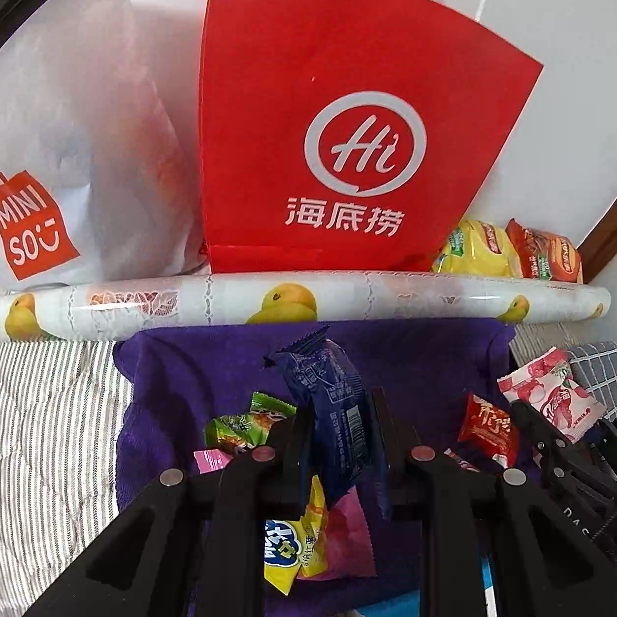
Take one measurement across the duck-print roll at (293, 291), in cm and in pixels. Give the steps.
True size ≈ 3.7 cm
Edge pixels: (293, 272), (295, 321)
Size in pixels = √((295 − 293)² + (321 − 272)²) = 49 px
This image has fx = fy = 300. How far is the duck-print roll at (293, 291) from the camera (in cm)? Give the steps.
Depth = focal length × true size / size in pixels = 300 × 3.7 / 49 = 22.7 cm
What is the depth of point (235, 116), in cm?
14.6
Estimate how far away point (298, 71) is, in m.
0.128
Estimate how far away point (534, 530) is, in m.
0.043
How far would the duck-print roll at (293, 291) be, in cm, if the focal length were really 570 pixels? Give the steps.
Depth = focal length × true size / size in pixels = 570 × 3.7 / 49 = 43.0 cm
